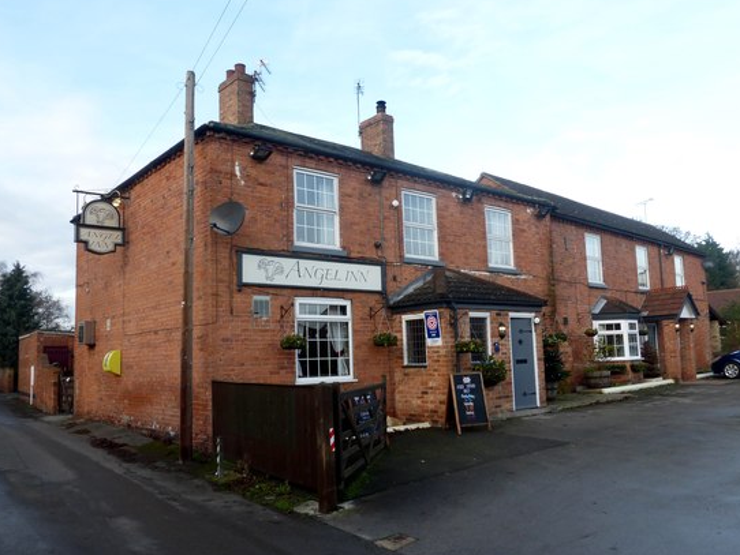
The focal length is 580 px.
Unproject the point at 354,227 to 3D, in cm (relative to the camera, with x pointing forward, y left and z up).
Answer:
(1357, 37, 119)

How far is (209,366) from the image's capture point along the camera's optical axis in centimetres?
1089

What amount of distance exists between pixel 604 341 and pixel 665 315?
315 centimetres

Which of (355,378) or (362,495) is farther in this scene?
(355,378)

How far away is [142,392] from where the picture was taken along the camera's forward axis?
1349 centimetres

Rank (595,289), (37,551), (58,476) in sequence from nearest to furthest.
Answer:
1. (37,551)
2. (58,476)
3. (595,289)

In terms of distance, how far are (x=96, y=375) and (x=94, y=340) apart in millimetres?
1031

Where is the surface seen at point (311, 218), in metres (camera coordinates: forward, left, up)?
(12.97, 1.31, 1.32)

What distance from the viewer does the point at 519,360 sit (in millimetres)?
14988

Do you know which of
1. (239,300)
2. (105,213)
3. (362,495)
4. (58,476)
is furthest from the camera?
(105,213)

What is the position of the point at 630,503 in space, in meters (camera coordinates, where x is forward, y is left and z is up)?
(6.80, -3.07, -2.67)

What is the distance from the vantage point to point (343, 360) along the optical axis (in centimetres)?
1299

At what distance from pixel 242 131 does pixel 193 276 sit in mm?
3153

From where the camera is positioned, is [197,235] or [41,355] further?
[41,355]

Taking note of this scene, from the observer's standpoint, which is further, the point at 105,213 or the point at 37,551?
the point at 105,213

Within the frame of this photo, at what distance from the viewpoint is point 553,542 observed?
5707mm

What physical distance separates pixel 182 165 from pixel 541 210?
1156 cm

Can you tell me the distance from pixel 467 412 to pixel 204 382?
5.33 m

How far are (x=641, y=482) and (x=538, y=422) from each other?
524 cm

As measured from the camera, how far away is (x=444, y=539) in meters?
5.94

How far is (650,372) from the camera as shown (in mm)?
21980

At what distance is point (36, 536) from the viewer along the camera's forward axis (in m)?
6.23

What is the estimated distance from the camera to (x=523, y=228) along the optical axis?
1821 centimetres
